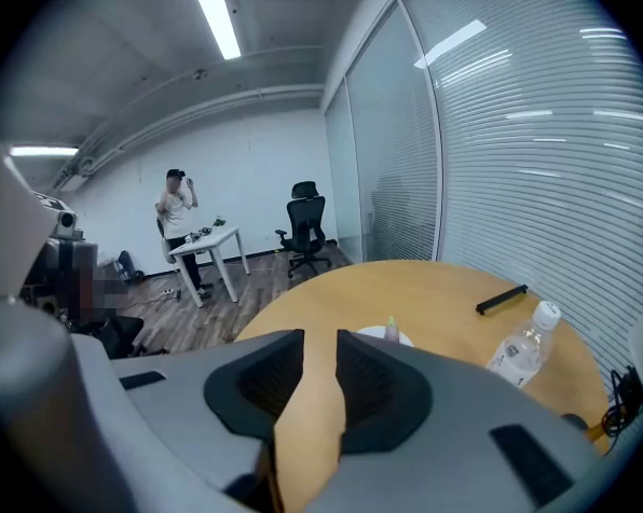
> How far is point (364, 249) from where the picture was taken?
6.4 feet
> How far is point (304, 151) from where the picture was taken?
8.3 feet
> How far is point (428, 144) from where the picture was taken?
2.3 feet
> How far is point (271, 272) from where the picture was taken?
8.0 feet
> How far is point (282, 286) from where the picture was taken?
6.7 feet
